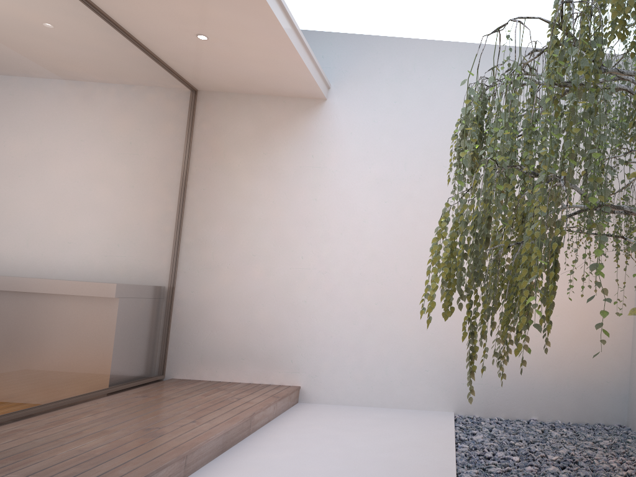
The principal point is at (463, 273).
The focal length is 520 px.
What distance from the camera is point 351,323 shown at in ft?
14.5

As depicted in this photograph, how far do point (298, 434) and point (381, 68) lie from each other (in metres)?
3.07

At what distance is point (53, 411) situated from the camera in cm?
315

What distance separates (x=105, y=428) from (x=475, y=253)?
245cm

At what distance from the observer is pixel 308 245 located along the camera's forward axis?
445 centimetres

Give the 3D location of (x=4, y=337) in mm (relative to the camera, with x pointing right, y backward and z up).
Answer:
(-2428, -2762, -337)

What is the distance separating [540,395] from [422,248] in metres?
1.62

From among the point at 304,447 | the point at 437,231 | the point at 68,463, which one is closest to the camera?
the point at 437,231

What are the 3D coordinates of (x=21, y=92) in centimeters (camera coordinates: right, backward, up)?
(-234, -273, 95)

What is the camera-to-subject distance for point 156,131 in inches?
156

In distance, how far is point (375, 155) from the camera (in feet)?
14.8

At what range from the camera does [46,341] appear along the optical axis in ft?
10.0

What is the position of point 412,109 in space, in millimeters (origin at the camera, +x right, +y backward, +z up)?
(-482, -4538, 1427)

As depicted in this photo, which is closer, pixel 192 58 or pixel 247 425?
pixel 247 425

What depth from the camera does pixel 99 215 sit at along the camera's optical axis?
3.41 metres

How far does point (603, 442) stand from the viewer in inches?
150

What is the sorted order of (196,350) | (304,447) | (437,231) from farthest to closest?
1. (196,350)
2. (304,447)
3. (437,231)

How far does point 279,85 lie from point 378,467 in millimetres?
3164

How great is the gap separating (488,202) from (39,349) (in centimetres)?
295

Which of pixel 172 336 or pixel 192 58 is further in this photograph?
pixel 172 336

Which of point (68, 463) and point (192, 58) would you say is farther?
point (192, 58)

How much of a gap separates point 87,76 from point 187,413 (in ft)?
7.12

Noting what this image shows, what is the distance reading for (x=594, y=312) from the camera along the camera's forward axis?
4.49 meters
